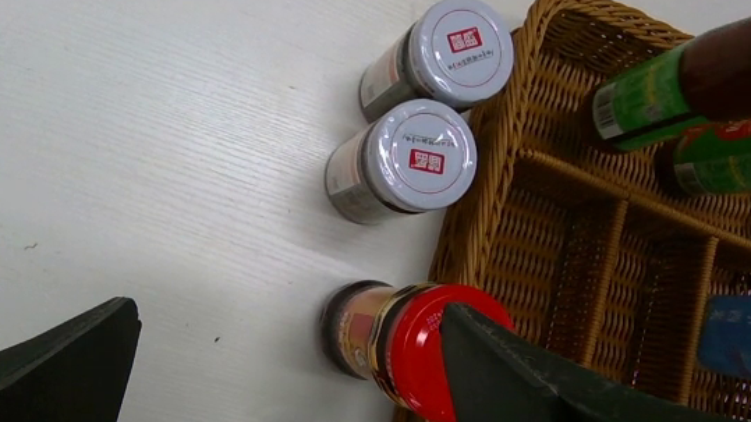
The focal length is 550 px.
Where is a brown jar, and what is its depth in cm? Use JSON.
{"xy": [701, 82], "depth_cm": 30.1}
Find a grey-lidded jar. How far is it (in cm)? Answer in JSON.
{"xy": [410, 163], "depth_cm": 29.4}
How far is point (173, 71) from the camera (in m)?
0.357
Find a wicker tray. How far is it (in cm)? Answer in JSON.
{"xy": [602, 266], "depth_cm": 37.1}
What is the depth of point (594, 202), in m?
0.390
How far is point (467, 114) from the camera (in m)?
0.406
